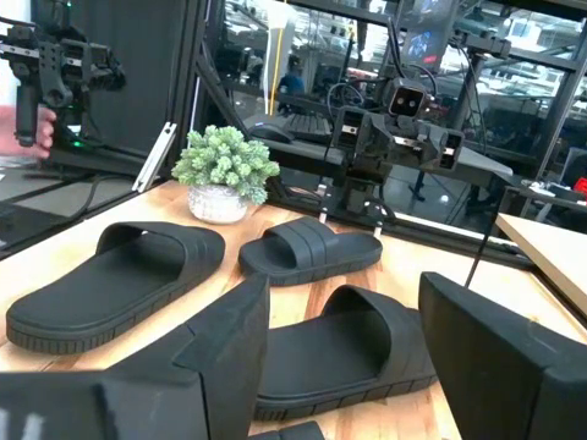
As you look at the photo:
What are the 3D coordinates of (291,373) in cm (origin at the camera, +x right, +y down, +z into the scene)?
(-0.1, 12.3, 32.0)

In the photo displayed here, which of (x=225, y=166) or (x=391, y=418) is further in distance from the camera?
(x=225, y=166)

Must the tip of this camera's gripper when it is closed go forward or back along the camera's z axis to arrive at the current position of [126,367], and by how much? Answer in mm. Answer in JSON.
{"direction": "back", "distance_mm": 49}

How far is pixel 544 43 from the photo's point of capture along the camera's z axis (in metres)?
3.288

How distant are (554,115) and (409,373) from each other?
3884 millimetres

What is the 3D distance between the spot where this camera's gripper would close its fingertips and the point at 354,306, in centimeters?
29.9

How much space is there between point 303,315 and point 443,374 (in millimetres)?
365

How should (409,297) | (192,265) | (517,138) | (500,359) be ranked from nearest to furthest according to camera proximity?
(500,359)
(192,265)
(409,297)
(517,138)

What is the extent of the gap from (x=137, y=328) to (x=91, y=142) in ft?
2.017

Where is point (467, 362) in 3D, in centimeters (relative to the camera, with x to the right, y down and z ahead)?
(3.5, 2.9, 7.8)

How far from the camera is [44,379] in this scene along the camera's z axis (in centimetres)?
3.6

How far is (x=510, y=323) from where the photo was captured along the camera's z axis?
7.2cm

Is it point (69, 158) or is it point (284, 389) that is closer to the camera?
point (284, 389)

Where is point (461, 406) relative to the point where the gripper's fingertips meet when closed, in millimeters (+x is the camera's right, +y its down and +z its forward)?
(20, 20, -27)

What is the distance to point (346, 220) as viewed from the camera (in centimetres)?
76.2

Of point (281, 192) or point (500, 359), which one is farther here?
point (281, 192)

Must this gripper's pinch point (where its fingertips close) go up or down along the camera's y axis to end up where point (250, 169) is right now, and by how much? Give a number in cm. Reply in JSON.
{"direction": "up", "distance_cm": 9.3}

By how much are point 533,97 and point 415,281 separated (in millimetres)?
3598

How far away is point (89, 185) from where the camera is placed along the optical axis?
668 millimetres

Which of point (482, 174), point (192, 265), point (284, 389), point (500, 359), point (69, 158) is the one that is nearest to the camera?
point (500, 359)

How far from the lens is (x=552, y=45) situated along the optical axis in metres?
3.282

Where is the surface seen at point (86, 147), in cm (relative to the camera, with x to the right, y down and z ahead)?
(-41.9, -14.7, 82.4)

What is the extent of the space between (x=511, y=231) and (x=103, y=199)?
569 mm

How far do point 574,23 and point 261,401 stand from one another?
164.45 inches

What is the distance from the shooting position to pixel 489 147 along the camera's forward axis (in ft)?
11.720

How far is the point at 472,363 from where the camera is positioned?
7.7 cm

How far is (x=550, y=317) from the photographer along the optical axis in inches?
22.66
